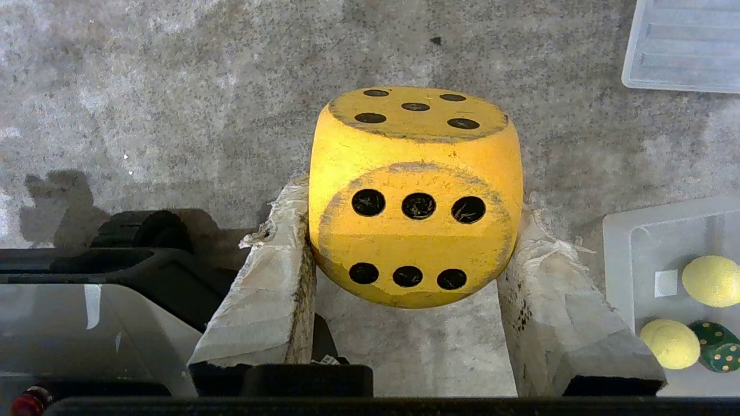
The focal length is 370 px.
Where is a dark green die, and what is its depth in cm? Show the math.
Location: (720, 346)
Edge pixels: (714, 322), (714, 371)
Size in pixels = 371 - 322 = 49 px
Physical size ≈ 6.5 cm
Distance from the camera = focal length · physical size / size in pixels = 370 · 6.5 / 49 = 49.1 cm
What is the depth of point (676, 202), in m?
0.495
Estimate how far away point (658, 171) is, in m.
0.486
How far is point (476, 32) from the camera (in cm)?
45.4
